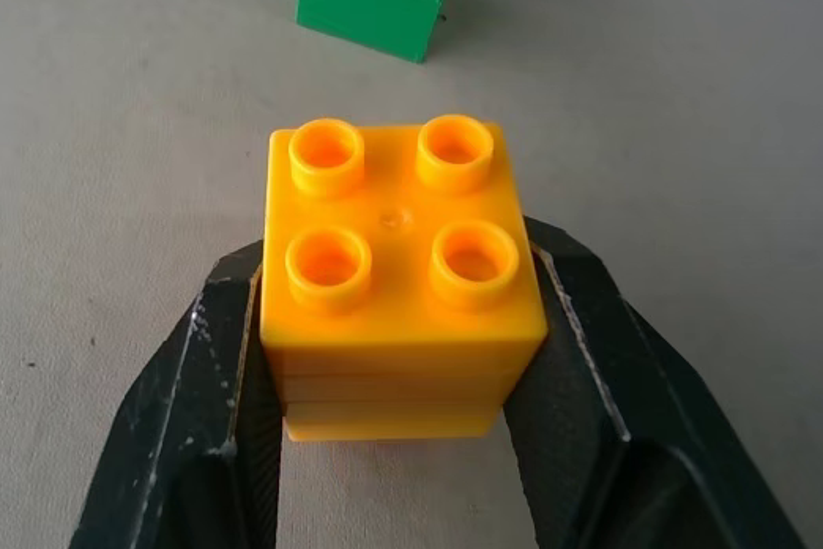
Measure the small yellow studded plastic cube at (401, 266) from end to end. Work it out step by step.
Physical size ~ 4.2 cm
Endpoints: (398, 126), (406, 437)
Size in the image = sqrt((406 - 398)**2 + (437 - 126)**2) = 311 px
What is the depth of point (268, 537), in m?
0.079
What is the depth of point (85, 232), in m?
0.114
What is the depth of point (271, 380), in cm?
8.0
